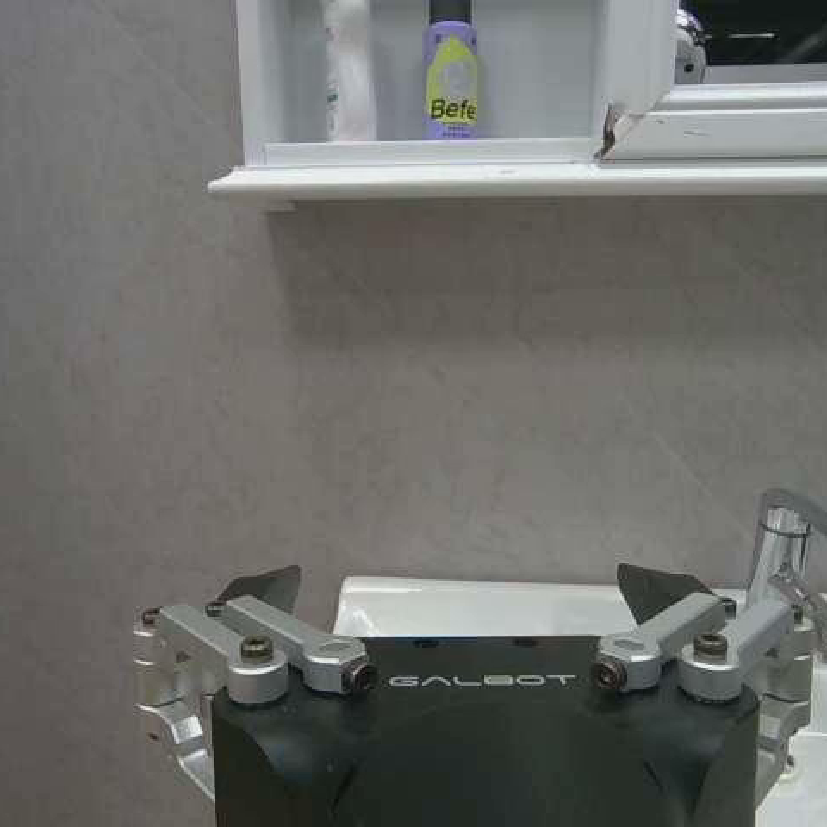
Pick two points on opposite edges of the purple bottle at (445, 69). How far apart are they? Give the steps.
Real size ≈ 3.9 cm
Edges: (428, 69), (478, 69)
Size in pixels = 478 - 428 = 50 px
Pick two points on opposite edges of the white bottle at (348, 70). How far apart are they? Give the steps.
Real size ≈ 3.6 cm
Edges: (327, 71), (372, 69)
Size in pixels = sqrt((372 - 327)^2 + (71 - 69)^2) = 45 px
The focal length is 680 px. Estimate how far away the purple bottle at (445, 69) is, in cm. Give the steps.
Depth = focal length * real size / size in pixels = 680 * 3.9 / 50 = 53.0 cm
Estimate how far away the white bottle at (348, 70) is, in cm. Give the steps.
Depth = focal length * real size / size in pixels = 680 * 3.6 / 45 = 54.4 cm
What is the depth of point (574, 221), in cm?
60.8
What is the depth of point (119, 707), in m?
0.776
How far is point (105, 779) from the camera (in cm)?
80.1
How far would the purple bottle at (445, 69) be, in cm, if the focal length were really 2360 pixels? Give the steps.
Depth = focal length * real size / size in pixels = 2360 * 3.9 / 50 = 184.1 cm
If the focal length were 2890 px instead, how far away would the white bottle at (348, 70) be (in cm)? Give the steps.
Depth = focal length * real size / size in pixels = 2890 * 3.6 / 45 = 231.2 cm
